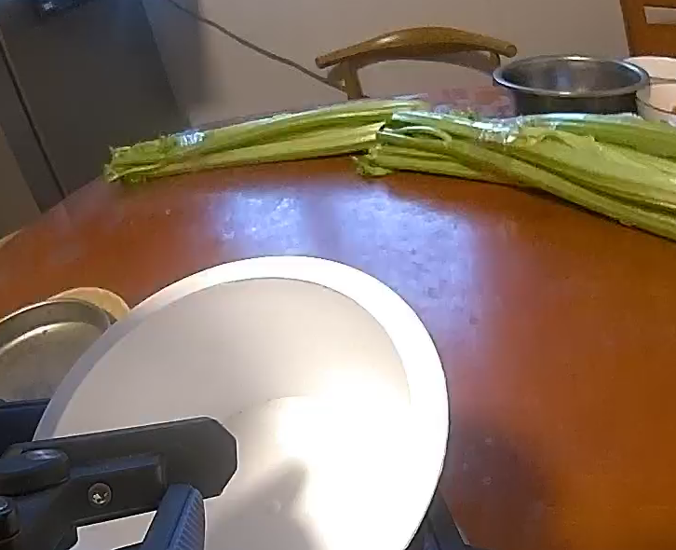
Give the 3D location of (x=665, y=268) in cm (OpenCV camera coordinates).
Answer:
(22.7, -1.1, 35.4)

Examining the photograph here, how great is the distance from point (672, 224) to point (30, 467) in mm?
416

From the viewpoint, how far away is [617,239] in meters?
0.393

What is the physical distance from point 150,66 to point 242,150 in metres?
0.930

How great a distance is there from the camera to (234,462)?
130 millimetres

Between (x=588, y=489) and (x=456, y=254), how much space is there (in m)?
0.216

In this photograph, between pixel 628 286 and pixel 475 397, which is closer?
pixel 475 397

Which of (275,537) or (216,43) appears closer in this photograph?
(275,537)

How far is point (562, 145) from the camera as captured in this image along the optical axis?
425mm

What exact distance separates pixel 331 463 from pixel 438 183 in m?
0.404

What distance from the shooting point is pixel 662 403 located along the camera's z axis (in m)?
0.262

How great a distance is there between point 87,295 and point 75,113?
909 mm

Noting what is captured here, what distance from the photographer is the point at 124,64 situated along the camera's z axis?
1283mm

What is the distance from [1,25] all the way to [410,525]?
1.147 metres

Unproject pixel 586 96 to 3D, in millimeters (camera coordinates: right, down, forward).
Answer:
(230, -171, 483)

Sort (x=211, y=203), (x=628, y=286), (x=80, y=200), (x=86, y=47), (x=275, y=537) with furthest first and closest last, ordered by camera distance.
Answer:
(x=86, y=47)
(x=80, y=200)
(x=211, y=203)
(x=628, y=286)
(x=275, y=537)

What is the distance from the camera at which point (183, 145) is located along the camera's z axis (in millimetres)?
673

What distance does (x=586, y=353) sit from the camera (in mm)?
305

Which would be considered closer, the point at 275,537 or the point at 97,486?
the point at 97,486

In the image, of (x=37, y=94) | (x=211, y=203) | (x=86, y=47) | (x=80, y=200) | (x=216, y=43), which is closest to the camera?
(x=211, y=203)

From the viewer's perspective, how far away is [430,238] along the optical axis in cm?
44.3

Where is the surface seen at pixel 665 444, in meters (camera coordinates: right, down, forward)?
(0.163, 0.077, 0.241)

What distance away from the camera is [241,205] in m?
0.568
